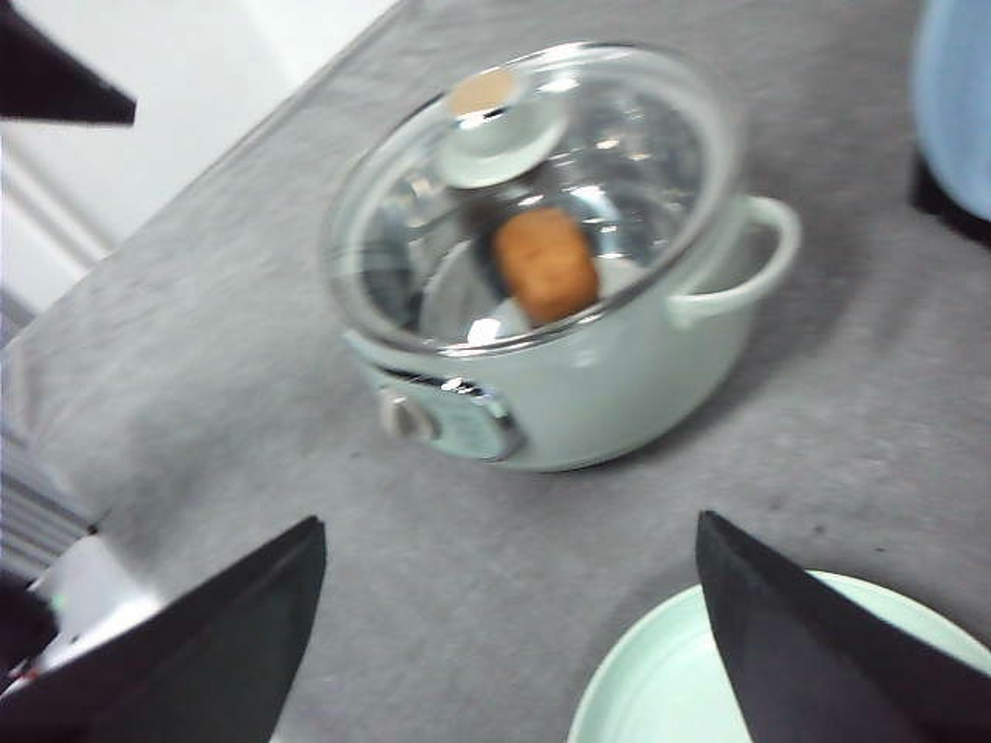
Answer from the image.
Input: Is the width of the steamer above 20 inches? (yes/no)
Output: no
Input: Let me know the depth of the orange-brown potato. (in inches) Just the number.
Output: 15.8
